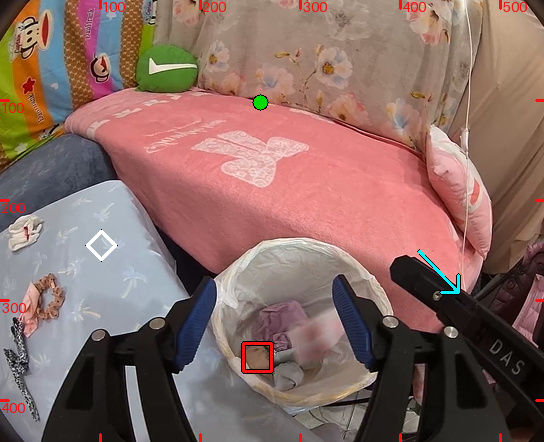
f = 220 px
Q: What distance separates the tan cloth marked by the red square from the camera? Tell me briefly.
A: Close to 351 mm.
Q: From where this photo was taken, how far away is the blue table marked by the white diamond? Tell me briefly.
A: Depth: 281 mm.
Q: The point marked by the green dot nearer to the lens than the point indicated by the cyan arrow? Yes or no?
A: no
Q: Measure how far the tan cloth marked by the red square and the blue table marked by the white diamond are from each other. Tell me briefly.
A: I'd say 334 mm.
